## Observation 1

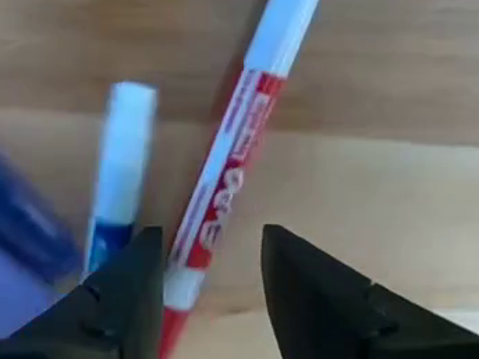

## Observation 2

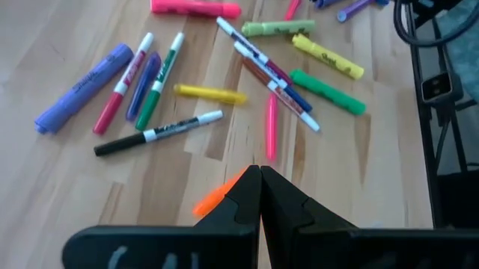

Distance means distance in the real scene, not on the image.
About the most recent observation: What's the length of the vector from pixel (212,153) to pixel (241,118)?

5.8 cm.

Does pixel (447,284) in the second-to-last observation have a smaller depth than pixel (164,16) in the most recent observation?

Yep.

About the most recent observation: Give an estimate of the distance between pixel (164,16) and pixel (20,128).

20.1 cm.

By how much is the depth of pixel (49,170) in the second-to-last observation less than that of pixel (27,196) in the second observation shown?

10.6 cm.

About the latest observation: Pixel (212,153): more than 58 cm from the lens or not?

Nope.

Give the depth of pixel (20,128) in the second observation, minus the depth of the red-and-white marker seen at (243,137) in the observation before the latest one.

11.4 cm.

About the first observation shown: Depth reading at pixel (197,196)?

11.1 cm.

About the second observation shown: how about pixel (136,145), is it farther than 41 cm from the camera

Nope.

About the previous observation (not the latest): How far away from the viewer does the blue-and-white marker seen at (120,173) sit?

10.0 cm.

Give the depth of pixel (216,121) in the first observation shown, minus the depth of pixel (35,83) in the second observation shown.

-12.8 cm.

